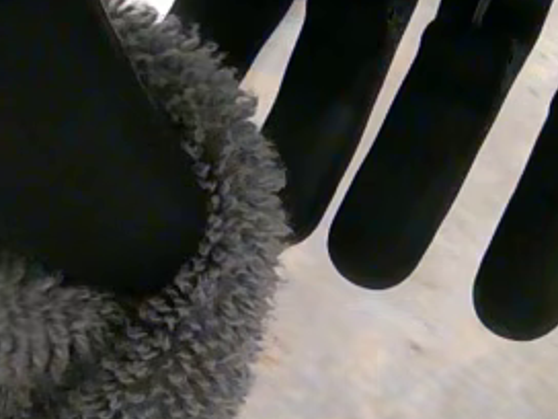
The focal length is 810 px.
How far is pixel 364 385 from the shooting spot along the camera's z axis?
693mm

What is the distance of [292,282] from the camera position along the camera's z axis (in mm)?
788

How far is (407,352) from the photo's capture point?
2.265 feet

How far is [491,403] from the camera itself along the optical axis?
0.632 m

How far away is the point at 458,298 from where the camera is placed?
2.281ft
